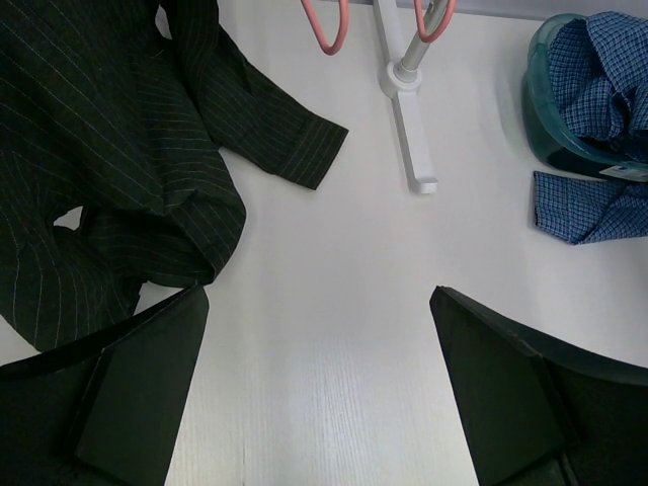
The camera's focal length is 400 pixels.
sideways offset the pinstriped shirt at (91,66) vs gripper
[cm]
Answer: That's 15.0 cm left.
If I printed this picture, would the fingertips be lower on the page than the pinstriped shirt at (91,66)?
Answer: Yes.
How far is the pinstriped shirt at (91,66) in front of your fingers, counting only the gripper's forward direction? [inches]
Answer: 6.6 in from the fingertips.
